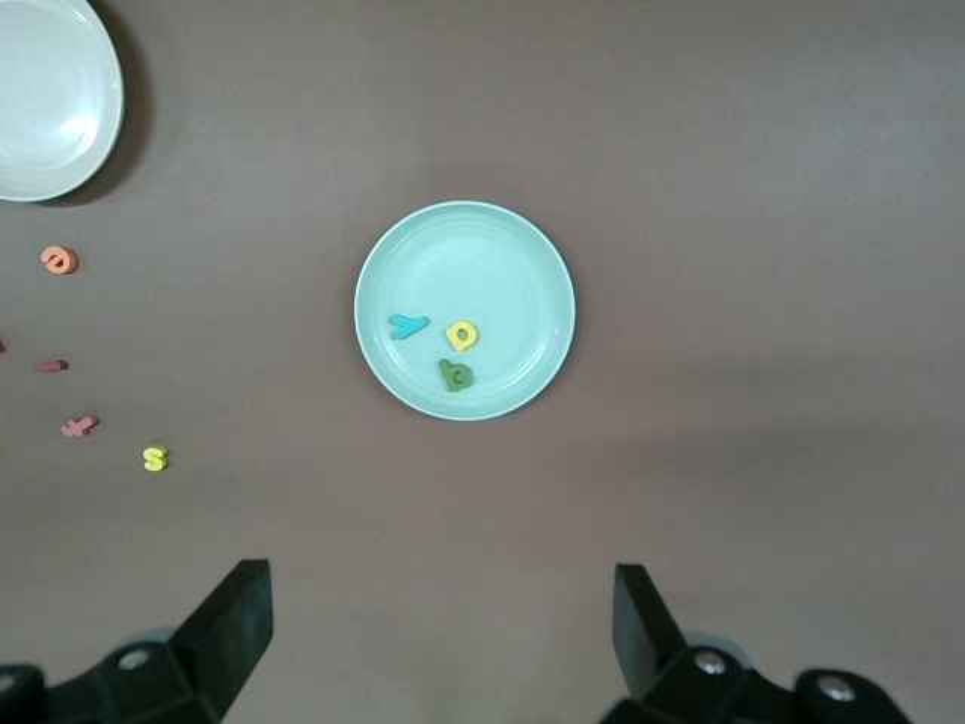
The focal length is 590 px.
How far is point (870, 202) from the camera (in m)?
0.518
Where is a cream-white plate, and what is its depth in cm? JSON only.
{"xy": [62, 83], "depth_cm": 51.6}
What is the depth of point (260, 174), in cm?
53.0
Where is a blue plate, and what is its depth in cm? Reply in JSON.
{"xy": [457, 263], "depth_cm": 53.4}
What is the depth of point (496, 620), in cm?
61.4
